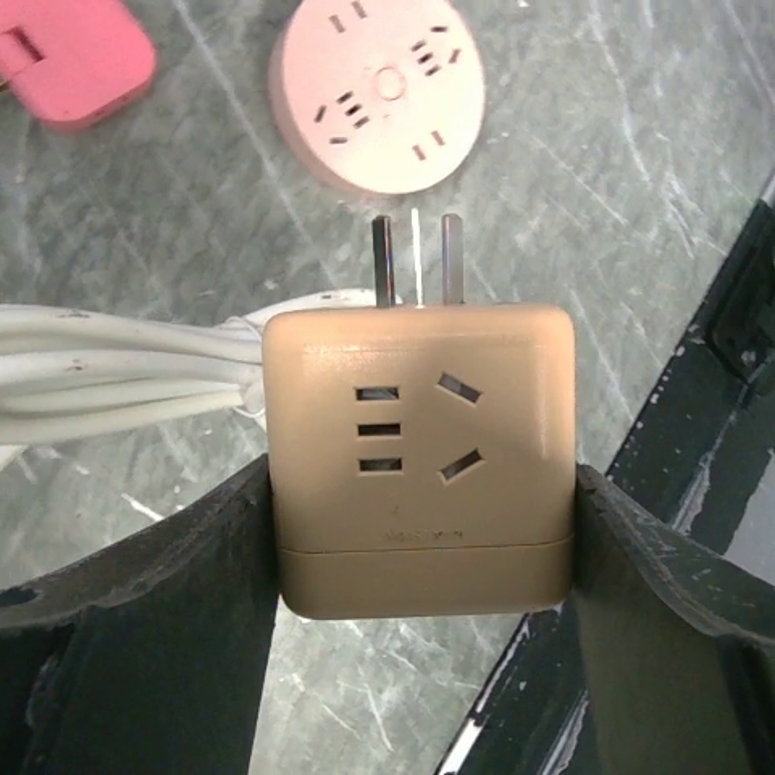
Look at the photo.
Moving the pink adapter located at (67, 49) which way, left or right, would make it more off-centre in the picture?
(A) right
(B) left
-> B
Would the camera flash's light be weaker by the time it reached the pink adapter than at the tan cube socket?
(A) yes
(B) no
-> A
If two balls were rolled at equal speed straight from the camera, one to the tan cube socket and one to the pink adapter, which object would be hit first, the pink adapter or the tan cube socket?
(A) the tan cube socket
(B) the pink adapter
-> A
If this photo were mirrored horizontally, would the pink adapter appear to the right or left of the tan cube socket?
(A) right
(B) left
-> A
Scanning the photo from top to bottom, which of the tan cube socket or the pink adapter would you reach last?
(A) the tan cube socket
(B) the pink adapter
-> A
